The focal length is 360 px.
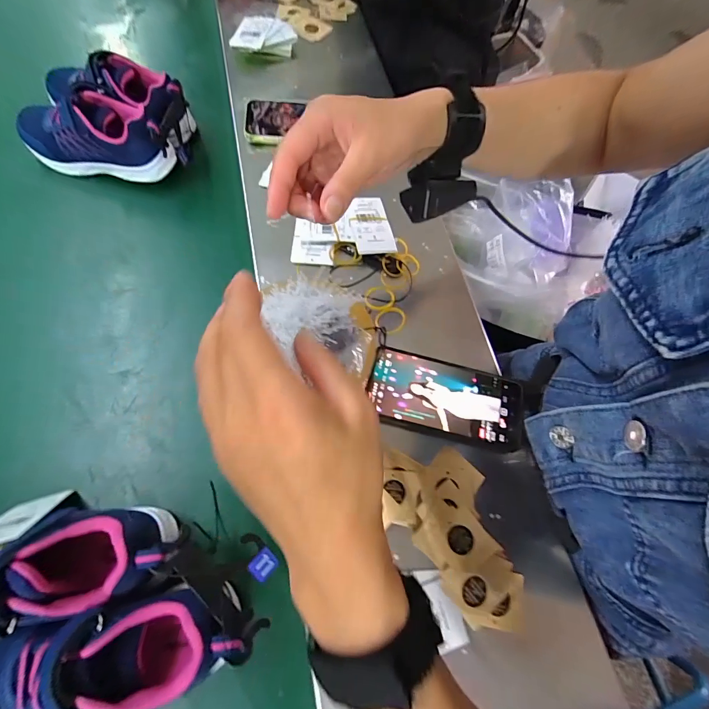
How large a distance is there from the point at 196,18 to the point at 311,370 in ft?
2.618

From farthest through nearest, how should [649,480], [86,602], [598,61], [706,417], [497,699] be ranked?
1. [598,61]
2. [497,699]
3. [86,602]
4. [649,480]
5. [706,417]

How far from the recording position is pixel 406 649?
14.6 cm

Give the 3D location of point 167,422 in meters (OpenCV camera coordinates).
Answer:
(-0.190, 0.069, 0.363)

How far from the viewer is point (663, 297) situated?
168mm

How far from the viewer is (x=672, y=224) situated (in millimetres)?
172

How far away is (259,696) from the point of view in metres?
0.287

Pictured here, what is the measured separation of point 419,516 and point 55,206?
1.870 ft

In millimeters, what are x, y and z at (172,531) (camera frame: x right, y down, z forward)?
(-158, 153, 310)

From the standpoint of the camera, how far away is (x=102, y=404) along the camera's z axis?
0.366 metres

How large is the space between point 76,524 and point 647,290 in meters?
0.403

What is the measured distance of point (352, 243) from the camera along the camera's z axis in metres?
0.422

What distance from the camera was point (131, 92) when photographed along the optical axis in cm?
49.6

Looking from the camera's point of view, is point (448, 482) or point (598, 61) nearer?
point (448, 482)

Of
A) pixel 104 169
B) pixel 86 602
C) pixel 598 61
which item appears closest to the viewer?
pixel 86 602

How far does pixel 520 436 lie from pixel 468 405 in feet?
0.188

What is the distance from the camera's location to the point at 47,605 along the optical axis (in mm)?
249

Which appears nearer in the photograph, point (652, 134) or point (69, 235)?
point (652, 134)

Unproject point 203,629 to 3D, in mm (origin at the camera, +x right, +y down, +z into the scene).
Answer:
(-106, 193, 250)

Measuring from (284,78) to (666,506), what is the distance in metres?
0.671

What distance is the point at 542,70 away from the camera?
111.1 centimetres

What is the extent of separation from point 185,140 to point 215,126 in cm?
6.3

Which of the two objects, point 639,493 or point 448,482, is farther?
point 448,482
